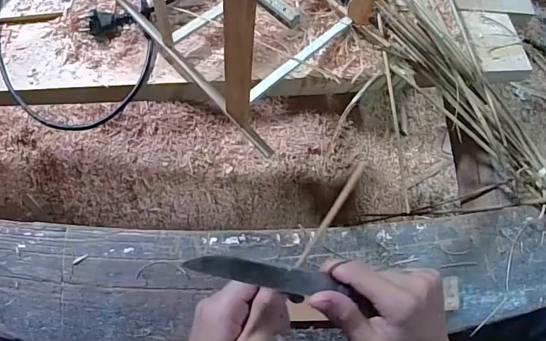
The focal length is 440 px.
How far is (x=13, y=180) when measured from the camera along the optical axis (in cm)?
80.5

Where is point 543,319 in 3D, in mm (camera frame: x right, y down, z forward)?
(419, 259, 568)

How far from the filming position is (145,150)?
2.837 ft

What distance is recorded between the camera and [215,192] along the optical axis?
0.875 m

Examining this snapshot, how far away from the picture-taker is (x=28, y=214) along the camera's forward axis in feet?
2.602

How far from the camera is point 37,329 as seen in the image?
0.369m

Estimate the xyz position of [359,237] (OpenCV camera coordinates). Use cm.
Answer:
(8.9, 7.2, 44.3)

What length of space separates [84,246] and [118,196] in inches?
17.51

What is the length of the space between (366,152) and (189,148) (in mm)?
408

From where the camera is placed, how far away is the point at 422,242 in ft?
1.461

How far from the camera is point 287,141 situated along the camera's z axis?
949 millimetres

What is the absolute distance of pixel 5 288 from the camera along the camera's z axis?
38.1cm

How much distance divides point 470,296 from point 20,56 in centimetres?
62.1

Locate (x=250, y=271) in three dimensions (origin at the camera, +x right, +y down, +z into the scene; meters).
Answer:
(-0.015, 0.066, 0.279)

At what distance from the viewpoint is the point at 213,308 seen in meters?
0.287
